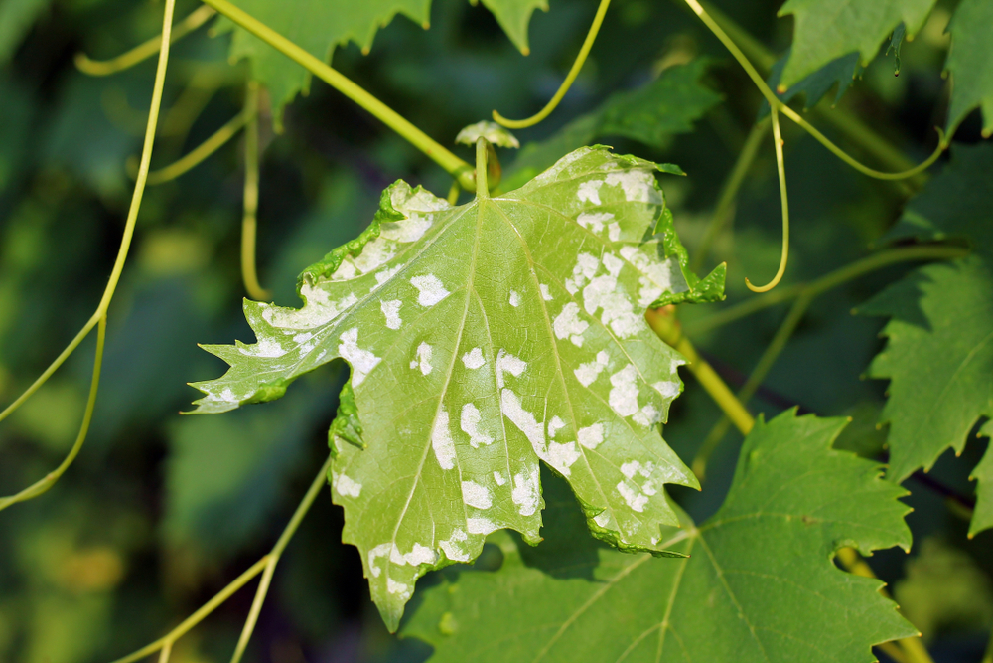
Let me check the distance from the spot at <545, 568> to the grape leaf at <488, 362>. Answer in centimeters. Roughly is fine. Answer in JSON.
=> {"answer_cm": 7}
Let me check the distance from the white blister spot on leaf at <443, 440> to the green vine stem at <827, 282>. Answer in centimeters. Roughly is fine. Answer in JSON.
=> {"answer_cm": 16}
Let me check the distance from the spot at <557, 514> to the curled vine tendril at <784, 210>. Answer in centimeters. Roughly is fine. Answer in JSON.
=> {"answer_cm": 10}
